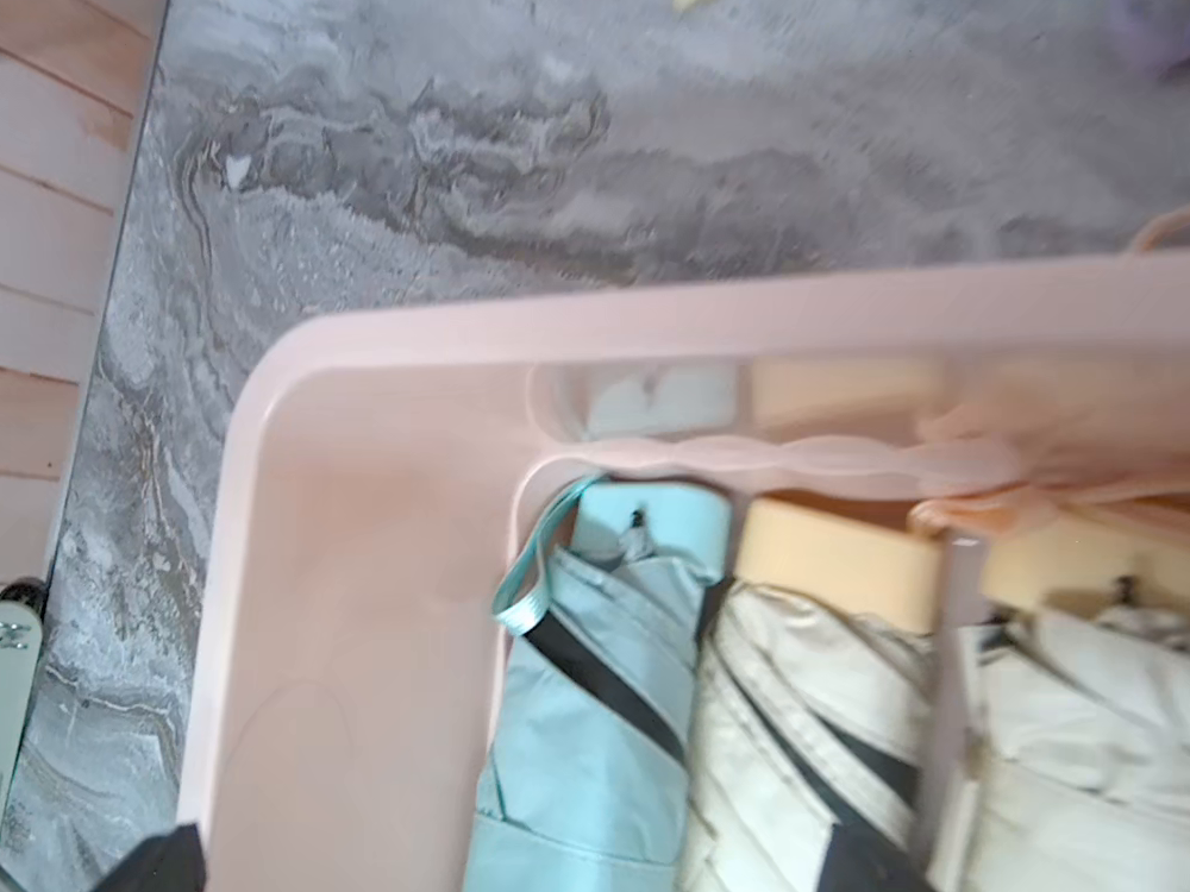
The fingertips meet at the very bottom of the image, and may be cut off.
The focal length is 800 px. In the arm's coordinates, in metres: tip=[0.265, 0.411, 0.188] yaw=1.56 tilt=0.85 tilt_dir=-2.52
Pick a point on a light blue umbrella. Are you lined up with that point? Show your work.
Light blue umbrella: at (582, 791)
Where the gripper would land if lowered vertically: (813, 723)
Offset right in the image ≈ -0.054 m
Offset up in the image ≈ -0.018 m
Image right, in the arm's axes = (cos(yaw), sin(yaw)) = (cos(1.56), sin(1.56)) = (0.011, 1.000)
Image up, in the arm's axes = (-sin(yaw), cos(yaw)) = (-1.000, 0.011)
Move = offset right · image right + offset up · image up = -0.054 · (0.011, 1.000) + (-0.018) · (-1.000, 0.011) = (0.017, -0.054) m
New position = tip + move = (0.265, 0.411) + (0.017, -0.054) = (0.282, 0.357) m
Length of the move = √(0.017² + (-0.054)²) = 0.057 m
Lined up (within 0.02 m)? 0.057 ≥ 0.02, so no
